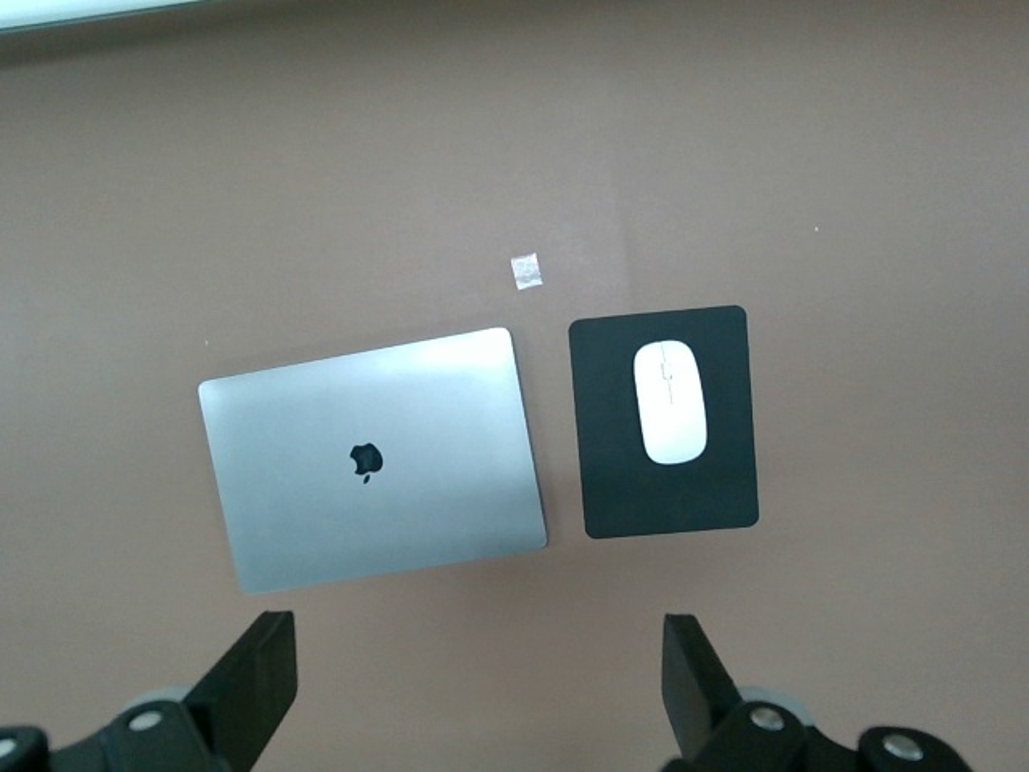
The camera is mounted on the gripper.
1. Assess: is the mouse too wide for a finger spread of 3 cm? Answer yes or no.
Yes.
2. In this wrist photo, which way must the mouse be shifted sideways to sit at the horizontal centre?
Left.
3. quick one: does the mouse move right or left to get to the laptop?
Left.
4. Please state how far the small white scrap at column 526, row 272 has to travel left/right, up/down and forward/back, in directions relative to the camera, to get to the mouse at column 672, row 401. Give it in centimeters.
Right 13.5 cm, down 11.9 cm and forward 0.1 cm.
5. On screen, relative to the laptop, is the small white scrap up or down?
Up.
